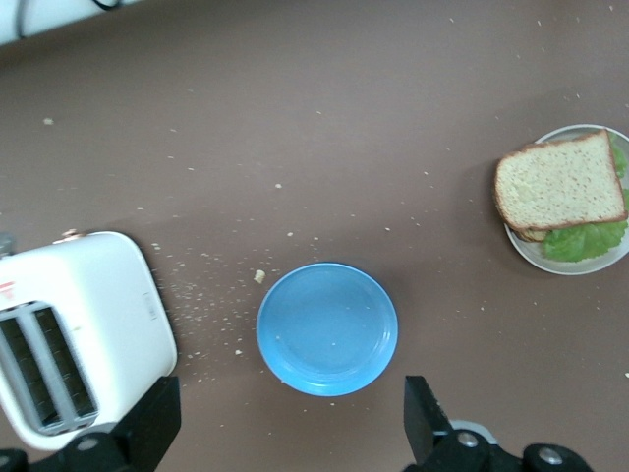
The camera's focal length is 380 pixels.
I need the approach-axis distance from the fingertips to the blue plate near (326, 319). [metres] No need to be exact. 0.38
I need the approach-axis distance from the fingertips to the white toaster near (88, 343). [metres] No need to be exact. 0.23
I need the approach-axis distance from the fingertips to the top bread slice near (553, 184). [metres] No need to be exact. 0.31
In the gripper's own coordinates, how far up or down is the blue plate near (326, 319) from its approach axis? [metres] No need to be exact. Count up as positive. -0.08
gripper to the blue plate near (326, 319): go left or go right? right
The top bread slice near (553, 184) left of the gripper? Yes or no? No.
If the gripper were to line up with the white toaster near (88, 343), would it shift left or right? left
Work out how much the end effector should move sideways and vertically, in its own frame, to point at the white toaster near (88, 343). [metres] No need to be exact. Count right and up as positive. -0.23, -0.07
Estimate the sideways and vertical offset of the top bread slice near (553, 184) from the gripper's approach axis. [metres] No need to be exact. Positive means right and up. 0.30, 0.10
